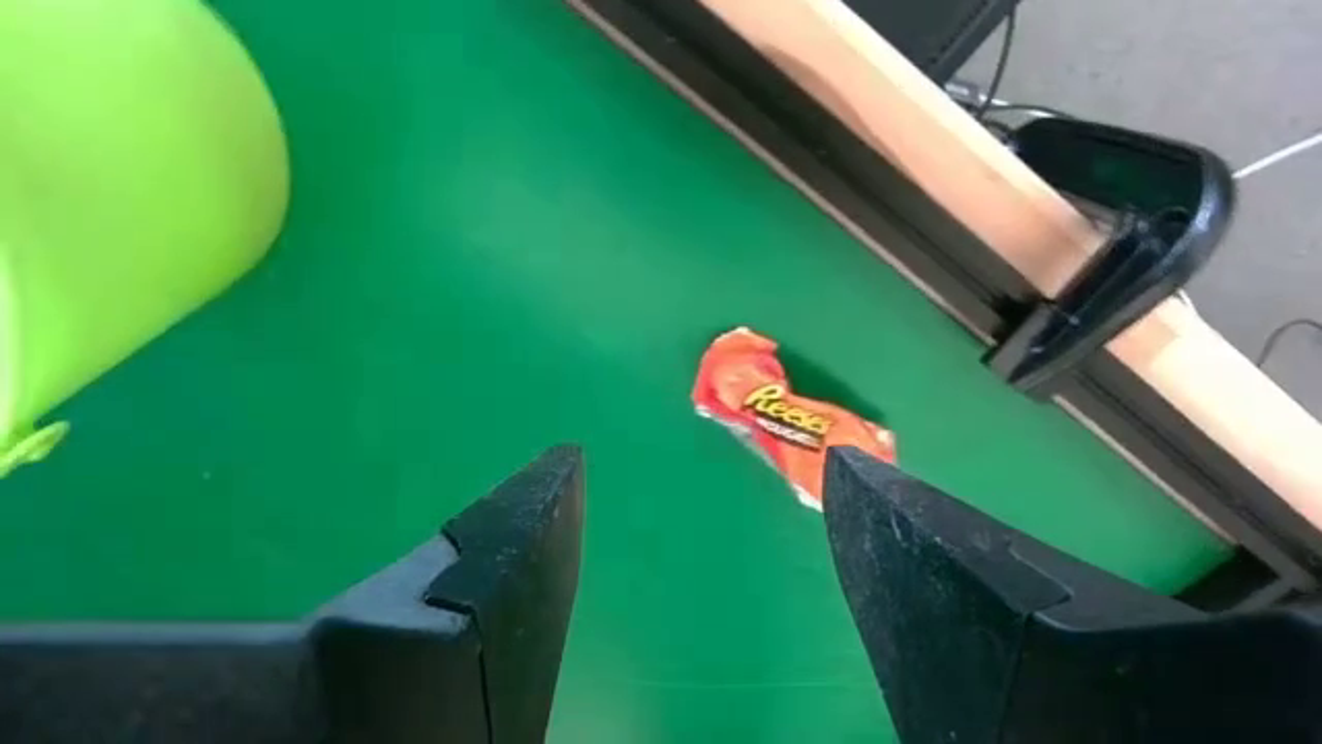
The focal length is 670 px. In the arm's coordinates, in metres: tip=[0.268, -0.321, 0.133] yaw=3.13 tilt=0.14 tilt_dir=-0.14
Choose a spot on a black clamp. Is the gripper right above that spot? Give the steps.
Black clamp: at (1149, 184)
Going straight down, the gripper lands at: (738, 298)
Error right in the picture ≈ 0.118 m
Error up in the picture ≈ 0.039 m
Picture right, in the arm's axes = (cos(yaw), sin(yaw)) = (cos(3.13), sin(3.13)) = (-1.000, 0.012)
Picture up, in the arm's axes = (-sin(yaw), cos(yaw)) = (-0.012, -1.000)
Move = error right × picture right + error up × picture up = 0.118 × (-1.000, 0.012) + 0.039 × (-0.012, -1.000) = (-0.118, -0.038) m
New position = tip + move = (0.268, -0.321) + (-0.118, -0.038) = (0.150, -0.359) m
Length of the move = √((-0.118)² + (-0.038)²) = 0.124 m
Lined up (within 0.02 m)? 0.124 ≥ 0.02, so no
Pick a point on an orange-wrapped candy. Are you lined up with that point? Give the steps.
Orange-wrapped candy: at (792, 426)
Going straight down, the gripper lands at: (738, 298)
Error right in the picture ≈ 0.019 m
Error up in the picture ≈ -0.037 m
Picture right, in the arm's axes = (cos(yaw), sin(yaw)) = (cos(3.13), sin(3.13)) = (-1.000, 0.012)
Picture up, in the arm's axes = (-sin(yaw), cos(yaw)) = (-0.012, -1.000)
Move = error right × picture right + error up × picture up = 0.019 × (-1.000, 0.012) + (-0.037) × (-0.012, -1.000) = (-0.019, 0.037) m
New position = tip + move = (0.268, -0.321) + (-0.019, 0.037) = (0.249, -0.284) m
Length of the move = √((-0.019)² + 0.037²) = 0.042 m
Lined up (within 0.02 m)? 0.042 ≥ 0.02, so no
